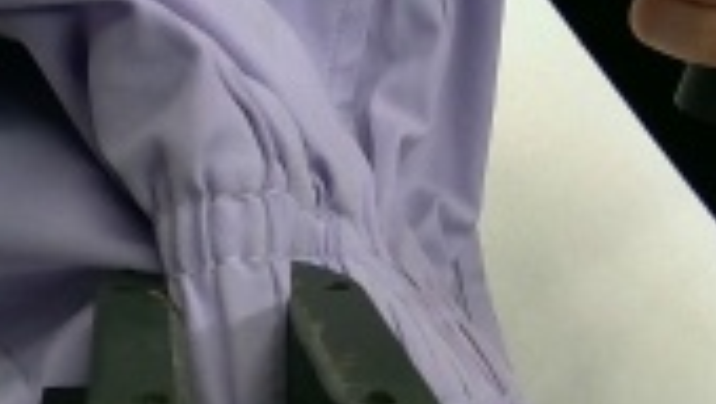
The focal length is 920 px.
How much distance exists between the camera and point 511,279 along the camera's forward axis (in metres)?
0.414

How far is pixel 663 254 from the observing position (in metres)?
0.515

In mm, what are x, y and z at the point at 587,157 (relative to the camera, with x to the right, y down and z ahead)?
(114, -22, 517)

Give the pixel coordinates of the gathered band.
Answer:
(229, 220)

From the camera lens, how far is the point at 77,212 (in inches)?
5.25

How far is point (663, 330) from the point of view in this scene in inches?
18.63

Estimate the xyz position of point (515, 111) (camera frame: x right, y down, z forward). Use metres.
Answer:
(0.075, -0.045, 0.495)

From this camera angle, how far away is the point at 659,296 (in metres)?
0.488

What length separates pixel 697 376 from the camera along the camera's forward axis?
0.470m

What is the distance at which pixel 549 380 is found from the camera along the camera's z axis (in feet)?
1.289

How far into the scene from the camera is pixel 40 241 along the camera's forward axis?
12.9cm
